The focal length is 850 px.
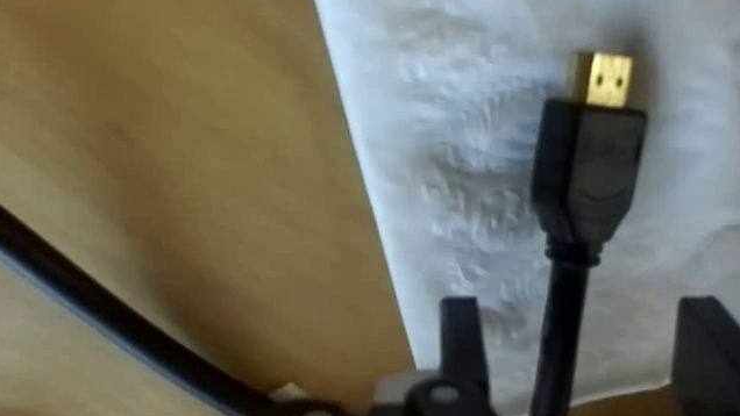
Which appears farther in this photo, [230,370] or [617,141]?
[230,370]

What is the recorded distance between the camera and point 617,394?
193mm

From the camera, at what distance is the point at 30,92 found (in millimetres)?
164

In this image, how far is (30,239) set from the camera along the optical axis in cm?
16.7

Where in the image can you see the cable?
(562, 322)

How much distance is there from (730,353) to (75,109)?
12.6cm

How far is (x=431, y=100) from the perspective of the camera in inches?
6.47

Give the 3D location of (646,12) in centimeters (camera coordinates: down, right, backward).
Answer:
(-3.7, 5.2, -15.8)

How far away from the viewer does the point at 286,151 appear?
0.170 metres

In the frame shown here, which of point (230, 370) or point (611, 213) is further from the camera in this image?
point (230, 370)

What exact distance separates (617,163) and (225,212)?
0.078m

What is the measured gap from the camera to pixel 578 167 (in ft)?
0.502

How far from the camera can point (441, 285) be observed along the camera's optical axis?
0.590ft

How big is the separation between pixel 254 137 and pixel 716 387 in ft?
0.317

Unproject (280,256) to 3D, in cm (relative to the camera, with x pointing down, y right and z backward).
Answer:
(1.0, -1.8, -17.9)

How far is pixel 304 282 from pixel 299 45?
0.050 metres

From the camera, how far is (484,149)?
16.8 cm
